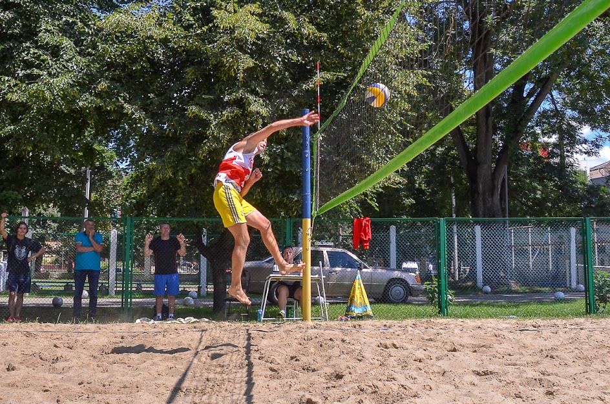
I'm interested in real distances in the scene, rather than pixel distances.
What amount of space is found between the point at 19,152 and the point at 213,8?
15.3 feet

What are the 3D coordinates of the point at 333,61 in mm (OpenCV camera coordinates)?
(533, -2611, 10422)

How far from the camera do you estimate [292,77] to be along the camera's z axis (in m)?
10.5

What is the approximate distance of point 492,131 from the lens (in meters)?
20.1

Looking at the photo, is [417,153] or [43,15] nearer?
[417,153]

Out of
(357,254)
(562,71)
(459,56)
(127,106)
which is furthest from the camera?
(562,71)

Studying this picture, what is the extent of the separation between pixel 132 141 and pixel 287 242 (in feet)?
13.0

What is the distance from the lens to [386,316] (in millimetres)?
9328

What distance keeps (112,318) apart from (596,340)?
22.7ft

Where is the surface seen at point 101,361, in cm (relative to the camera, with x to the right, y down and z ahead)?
(-195, 152, 539)

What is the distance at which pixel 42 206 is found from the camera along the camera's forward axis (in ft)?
40.1

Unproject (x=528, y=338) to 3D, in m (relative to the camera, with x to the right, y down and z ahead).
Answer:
(2.37, 1.45, 5.97)

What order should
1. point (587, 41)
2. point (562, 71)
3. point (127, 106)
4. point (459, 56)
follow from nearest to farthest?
point (459, 56), point (127, 106), point (587, 41), point (562, 71)

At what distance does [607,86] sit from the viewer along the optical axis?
51.7 ft

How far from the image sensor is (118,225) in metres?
10.7

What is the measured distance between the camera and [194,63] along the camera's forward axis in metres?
10.0

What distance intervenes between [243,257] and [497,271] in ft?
23.4

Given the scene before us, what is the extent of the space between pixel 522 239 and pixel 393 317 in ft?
13.2

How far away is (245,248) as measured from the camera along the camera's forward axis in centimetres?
530

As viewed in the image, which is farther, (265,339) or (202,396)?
(265,339)

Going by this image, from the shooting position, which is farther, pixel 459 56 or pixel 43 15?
pixel 43 15

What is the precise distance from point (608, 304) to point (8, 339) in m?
9.44

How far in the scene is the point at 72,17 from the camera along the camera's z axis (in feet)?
36.7
